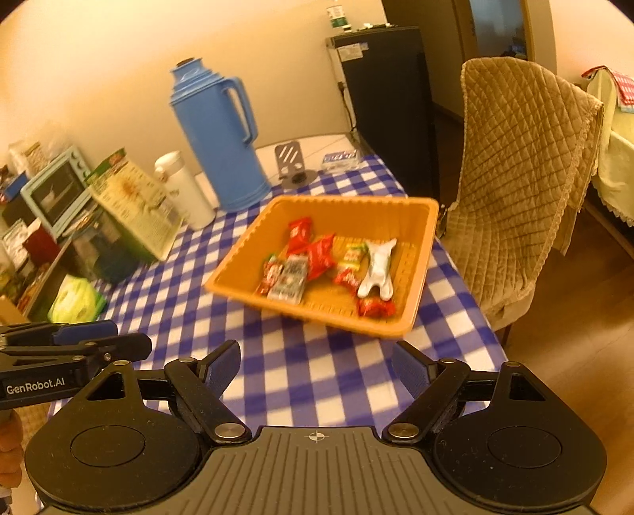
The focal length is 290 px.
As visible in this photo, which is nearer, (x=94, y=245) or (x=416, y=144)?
(x=94, y=245)

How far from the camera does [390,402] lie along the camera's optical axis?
0.912 ft

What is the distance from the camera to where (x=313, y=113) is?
116.0 cm

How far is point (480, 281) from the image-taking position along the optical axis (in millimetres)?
711

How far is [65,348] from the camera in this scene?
12.4 cm

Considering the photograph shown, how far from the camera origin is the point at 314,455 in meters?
0.05

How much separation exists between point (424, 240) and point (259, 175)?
43.0cm

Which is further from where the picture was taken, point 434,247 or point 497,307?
point 497,307

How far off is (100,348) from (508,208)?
0.89 m

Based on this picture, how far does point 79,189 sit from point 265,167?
108.0 centimetres

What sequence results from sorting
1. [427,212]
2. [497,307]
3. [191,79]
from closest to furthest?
[427,212], [191,79], [497,307]

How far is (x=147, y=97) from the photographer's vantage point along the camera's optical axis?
99.1cm

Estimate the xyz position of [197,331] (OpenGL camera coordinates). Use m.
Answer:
(-0.178, -0.086, -0.418)

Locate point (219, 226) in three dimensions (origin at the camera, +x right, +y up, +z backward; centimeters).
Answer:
(-20.9, 10.6, -61.6)

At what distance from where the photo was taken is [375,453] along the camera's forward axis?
50mm

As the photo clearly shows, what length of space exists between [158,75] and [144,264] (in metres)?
0.94

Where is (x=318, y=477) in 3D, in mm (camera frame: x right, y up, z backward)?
(1, -37, -44)

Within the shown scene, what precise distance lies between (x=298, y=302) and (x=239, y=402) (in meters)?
0.15

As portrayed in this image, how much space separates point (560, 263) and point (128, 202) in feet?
5.67

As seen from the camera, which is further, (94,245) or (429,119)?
(429,119)

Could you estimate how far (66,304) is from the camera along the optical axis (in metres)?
0.47

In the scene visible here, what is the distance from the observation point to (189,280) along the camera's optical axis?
1.682ft

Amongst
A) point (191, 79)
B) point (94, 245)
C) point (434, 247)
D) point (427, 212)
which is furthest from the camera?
point (94, 245)
